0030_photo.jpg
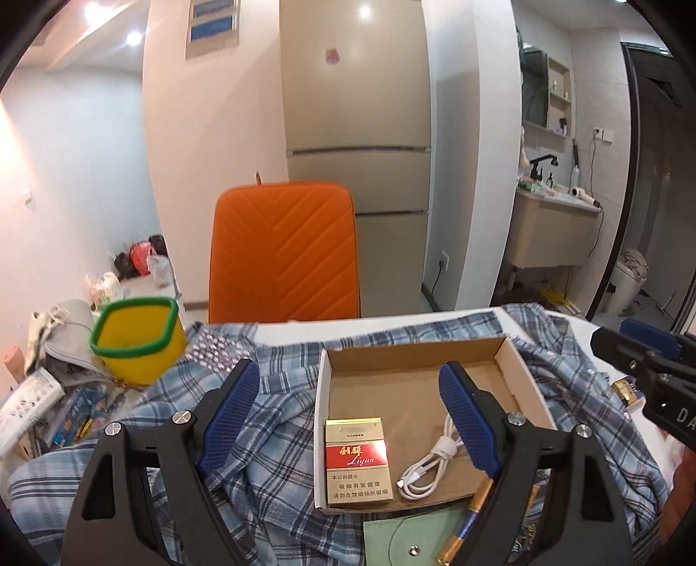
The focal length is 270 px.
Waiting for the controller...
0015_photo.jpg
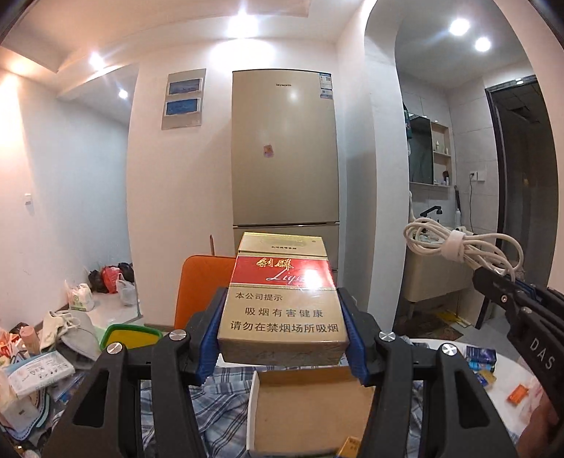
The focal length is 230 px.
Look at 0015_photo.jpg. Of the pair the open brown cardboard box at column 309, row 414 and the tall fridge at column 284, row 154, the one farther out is the tall fridge.
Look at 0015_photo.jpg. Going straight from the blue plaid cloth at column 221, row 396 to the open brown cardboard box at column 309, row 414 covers 168 mm.
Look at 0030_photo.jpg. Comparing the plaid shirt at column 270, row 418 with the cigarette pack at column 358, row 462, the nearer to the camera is the cigarette pack.
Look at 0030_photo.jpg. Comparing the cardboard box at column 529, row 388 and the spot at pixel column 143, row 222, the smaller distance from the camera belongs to the cardboard box at column 529, row 388.
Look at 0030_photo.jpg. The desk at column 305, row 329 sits 406 mm from the camera.
